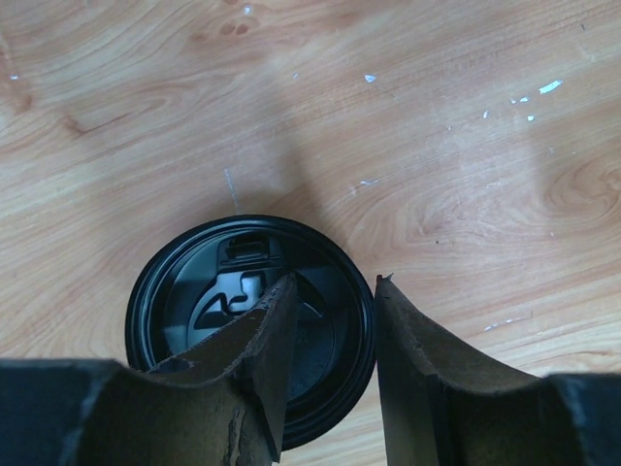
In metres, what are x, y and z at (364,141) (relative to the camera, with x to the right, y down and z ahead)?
(0.022, -0.036, 0.165)

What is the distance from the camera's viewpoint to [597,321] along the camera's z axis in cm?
18.0

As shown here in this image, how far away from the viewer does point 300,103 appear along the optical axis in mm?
163

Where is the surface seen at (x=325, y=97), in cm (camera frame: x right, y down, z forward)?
(0.6, -5.2, 16.2)

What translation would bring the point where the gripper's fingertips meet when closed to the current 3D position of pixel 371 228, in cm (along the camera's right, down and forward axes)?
(1.6, -2.1, 2.5)

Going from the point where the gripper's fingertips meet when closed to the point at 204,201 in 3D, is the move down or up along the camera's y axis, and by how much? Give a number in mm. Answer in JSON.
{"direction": "up", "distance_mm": 32}

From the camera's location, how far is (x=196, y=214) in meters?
0.18

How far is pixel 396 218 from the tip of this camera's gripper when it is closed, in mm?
44

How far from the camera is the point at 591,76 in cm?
15.4

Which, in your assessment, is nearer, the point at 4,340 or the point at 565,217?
the point at 565,217

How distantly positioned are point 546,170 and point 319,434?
13.8cm

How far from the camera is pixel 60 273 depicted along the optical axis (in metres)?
0.19

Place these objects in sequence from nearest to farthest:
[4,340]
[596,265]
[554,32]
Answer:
[554,32] → [596,265] → [4,340]

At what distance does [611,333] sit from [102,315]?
0.755ft

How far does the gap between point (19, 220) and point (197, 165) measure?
0.08 meters

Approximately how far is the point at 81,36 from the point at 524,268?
19.9cm

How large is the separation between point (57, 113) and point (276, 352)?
0.14 meters

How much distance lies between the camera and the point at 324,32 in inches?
6.14

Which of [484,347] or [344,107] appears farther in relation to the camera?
[484,347]

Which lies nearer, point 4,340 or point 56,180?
point 56,180

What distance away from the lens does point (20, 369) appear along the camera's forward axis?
0.04 meters

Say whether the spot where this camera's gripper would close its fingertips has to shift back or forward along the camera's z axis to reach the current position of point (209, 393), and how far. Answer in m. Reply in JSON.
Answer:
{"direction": "back", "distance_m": 0.105}

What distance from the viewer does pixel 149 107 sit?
0.546 feet

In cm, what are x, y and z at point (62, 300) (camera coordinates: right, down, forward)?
(-10.8, 3.0, 19.0)

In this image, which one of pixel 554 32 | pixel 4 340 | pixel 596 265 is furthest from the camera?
pixel 4 340

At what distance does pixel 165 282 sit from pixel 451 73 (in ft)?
0.44

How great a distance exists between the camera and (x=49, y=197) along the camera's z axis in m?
0.18
